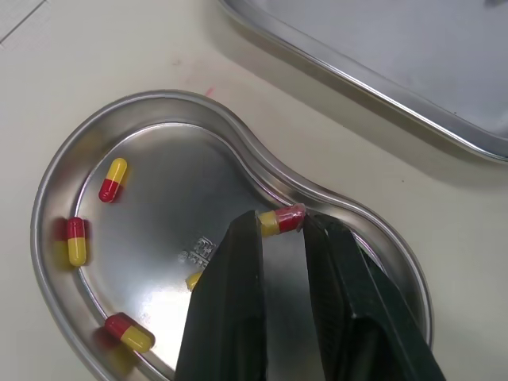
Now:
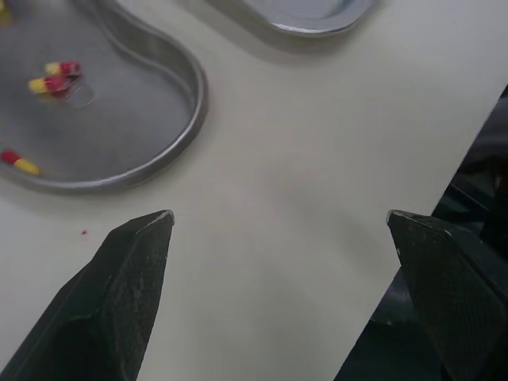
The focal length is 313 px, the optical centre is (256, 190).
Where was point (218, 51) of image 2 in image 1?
[396, 169]
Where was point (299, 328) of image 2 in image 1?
out of view
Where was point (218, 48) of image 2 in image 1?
[395, 165]
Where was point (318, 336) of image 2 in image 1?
out of view
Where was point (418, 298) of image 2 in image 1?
on the gripper
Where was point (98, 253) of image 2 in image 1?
on the gripper
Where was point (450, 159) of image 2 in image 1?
out of view
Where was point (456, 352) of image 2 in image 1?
on the gripper
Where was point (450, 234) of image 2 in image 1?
on the gripper
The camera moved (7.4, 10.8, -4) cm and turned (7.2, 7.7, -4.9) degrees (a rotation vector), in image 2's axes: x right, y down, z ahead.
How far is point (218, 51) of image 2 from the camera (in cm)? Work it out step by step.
Match in image 1: (396, 169)
Lens distortion: small
Without the rotation = (396, 169) rotated by (-7.2, -7.7, 4.9) degrees = (348, 218)
Disparity in y = 218 − 51 = 167 px
Pixels from centre = 218 − 190 = 28 px
Depth = (focal length × move down − pixels from centre × move ahead) / disparity = (313 × 10.8 − 28 × (-4)) / 167 = (3380.4 − (-112)) / 167 = 3492.4 / 167 = 20.9 cm
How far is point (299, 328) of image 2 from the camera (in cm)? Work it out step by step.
Match in image 1: out of view, so can't triangulate
Depth ≈ 15.1 cm
